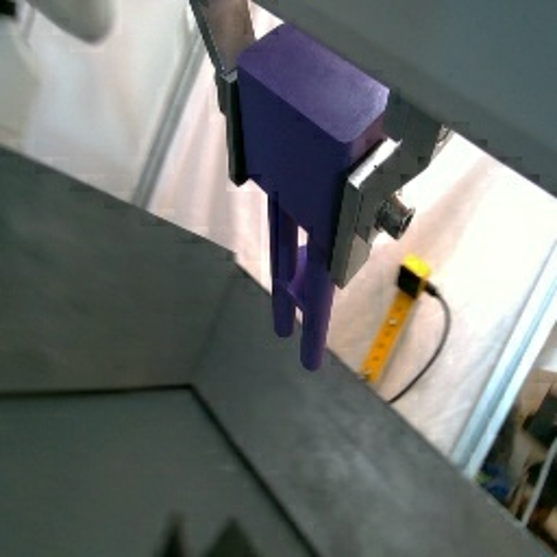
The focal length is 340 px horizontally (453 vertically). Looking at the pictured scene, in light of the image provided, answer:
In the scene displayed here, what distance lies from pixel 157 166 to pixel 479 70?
3.374 feet

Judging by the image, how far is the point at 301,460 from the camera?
1.598 ft

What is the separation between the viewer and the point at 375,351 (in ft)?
1.993

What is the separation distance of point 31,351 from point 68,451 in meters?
0.095

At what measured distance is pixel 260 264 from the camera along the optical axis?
78.3 cm

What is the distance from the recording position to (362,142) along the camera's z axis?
0.116 m

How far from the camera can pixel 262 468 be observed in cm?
48.2

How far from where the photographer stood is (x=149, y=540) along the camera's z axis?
1.050 feet

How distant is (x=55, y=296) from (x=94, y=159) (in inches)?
24.33

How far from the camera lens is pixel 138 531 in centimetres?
32.2

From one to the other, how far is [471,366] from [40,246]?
2.091ft

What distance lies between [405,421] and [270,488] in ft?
0.720

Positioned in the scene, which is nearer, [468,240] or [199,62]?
[468,240]

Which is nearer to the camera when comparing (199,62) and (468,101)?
(468,101)

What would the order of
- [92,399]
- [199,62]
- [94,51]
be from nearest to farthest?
1. [92,399]
2. [94,51]
3. [199,62]

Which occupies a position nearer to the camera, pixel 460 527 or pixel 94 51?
pixel 460 527

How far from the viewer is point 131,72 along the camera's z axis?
911 millimetres

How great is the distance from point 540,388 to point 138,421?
4.113 meters

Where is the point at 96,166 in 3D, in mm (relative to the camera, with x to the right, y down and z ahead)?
(-478, -234, 923)

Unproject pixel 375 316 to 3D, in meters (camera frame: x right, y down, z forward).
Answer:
(0.195, 0.050, 0.641)

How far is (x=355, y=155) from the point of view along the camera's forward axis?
11.6 cm

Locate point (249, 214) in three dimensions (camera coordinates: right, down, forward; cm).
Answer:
(-5.5, -12.1, 82.7)

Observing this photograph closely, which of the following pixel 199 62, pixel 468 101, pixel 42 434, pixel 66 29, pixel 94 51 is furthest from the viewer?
pixel 199 62
